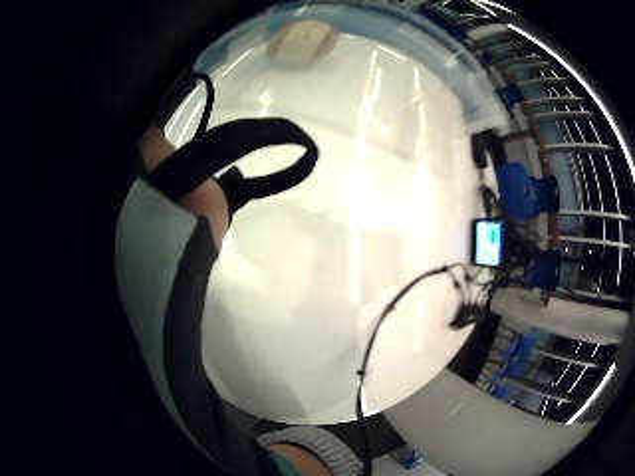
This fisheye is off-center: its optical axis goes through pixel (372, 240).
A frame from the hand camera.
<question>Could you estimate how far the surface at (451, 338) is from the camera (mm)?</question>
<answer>~381 mm.</answer>
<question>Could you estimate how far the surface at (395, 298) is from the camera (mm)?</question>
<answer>~266 mm.</answer>
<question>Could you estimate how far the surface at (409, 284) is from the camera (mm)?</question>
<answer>~281 mm.</answer>
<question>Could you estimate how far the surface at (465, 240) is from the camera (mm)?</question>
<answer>~370 mm.</answer>
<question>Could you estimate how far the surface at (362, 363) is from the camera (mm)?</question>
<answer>~240 mm.</answer>
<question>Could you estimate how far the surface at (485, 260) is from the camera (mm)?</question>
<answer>~362 mm.</answer>
